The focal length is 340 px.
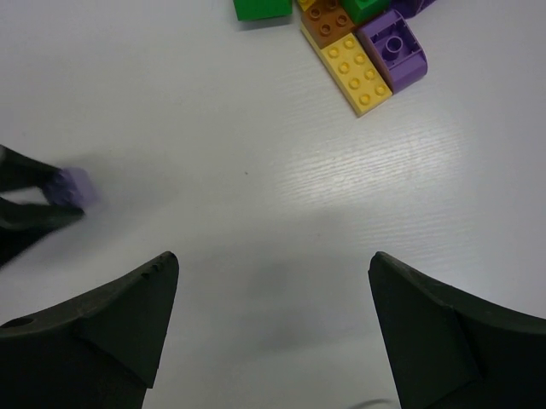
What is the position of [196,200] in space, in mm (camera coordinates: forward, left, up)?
(308, 74, 6)

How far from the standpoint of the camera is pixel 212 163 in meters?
0.306

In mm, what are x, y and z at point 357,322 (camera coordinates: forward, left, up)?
(291, -70, -101)

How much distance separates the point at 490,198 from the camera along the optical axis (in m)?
0.276

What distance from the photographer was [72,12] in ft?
1.052

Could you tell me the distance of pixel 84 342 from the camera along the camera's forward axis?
0.247 ft

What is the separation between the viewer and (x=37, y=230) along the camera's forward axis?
20.3cm

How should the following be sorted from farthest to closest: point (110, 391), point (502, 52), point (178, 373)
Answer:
point (178, 373), point (502, 52), point (110, 391)

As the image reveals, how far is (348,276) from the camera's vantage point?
291 mm

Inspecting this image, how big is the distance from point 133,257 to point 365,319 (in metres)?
0.220

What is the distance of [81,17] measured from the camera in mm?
320

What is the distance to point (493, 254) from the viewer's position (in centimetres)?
27.6

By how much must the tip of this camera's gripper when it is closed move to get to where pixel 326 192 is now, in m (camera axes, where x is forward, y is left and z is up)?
(0.144, -0.045, 0.035)

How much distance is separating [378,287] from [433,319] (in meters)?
0.046

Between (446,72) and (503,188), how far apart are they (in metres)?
0.108

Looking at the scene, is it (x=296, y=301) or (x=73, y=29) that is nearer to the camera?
(x=296, y=301)

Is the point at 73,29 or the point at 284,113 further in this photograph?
the point at 73,29

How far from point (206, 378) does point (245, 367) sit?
3.9cm

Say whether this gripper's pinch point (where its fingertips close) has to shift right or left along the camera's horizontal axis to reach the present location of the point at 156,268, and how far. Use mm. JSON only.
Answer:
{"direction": "left", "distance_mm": 42}

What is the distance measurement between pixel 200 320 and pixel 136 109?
20.7 centimetres

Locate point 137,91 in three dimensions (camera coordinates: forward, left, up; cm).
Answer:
(31.4, 13.1, 10.8)

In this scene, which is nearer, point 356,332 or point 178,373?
point 356,332

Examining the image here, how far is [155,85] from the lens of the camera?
31.1 cm

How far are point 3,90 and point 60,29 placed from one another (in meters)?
0.085

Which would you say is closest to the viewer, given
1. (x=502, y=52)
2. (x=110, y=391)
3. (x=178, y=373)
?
(x=110, y=391)

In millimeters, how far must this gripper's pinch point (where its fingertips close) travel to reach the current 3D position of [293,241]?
149

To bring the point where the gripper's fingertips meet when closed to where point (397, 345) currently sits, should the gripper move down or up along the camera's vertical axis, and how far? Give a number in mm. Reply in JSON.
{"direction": "down", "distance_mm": 24}
